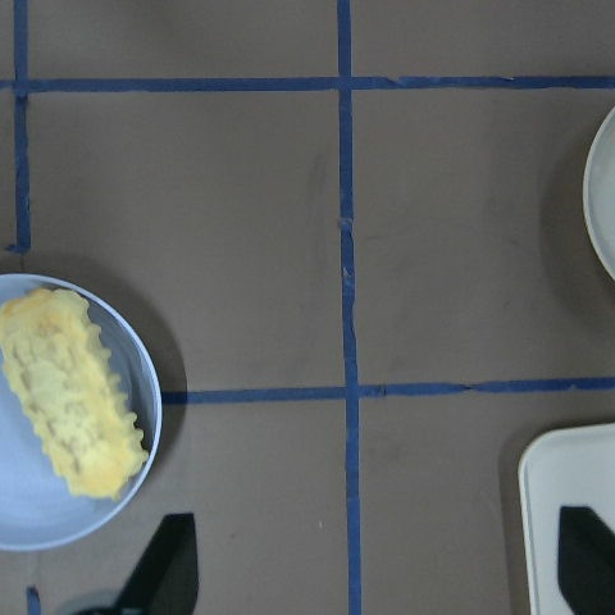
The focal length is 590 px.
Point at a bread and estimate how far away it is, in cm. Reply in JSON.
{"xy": [58, 372], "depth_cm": 40.4}
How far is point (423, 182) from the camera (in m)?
0.461
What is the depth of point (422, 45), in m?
0.458
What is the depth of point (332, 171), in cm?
45.6
